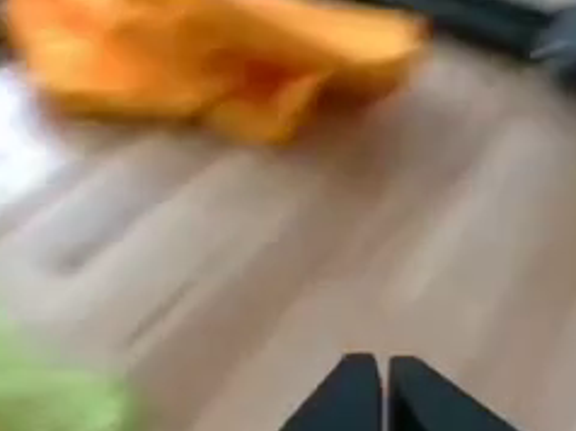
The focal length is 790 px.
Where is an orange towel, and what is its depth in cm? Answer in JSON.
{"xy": [148, 44], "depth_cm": 42.9}
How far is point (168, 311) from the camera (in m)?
0.338
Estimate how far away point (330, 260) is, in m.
0.372
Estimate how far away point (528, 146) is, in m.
0.463
